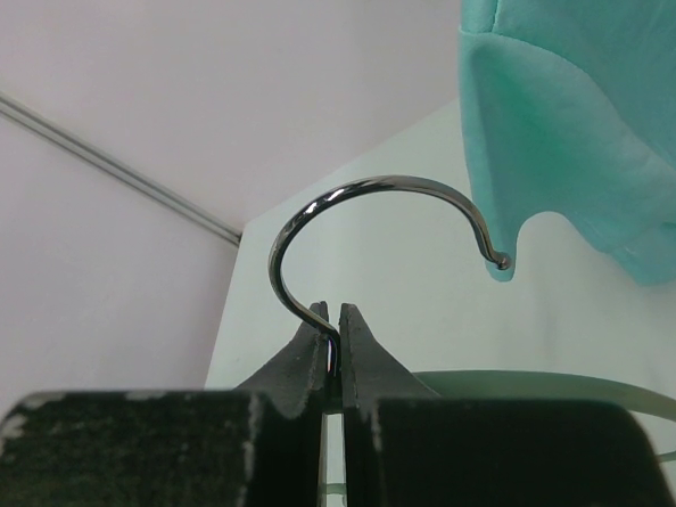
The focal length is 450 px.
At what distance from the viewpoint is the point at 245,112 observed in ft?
2.748

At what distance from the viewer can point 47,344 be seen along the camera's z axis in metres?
0.796

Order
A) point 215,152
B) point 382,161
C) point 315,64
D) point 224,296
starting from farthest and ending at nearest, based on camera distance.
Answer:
point 224,296, point 215,152, point 382,161, point 315,64

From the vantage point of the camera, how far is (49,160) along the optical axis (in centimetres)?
90.0

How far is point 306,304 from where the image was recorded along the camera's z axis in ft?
2.590

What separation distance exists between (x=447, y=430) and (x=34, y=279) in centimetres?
96.7

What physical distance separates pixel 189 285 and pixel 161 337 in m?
0.143

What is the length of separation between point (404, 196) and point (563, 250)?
29.2cm

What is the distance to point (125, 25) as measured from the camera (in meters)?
0.711

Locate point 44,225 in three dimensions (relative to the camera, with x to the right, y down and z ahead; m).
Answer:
(-0.567, -0.055, 0.856)

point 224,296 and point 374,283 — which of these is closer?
point 374,283

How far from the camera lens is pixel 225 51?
0.735 m

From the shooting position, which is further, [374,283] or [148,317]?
[148,317]

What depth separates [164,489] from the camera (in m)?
0.030

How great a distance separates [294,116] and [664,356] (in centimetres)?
67.9

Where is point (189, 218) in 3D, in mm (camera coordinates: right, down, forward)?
(-363, -86, 1090)

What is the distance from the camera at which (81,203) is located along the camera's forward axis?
3.016ft
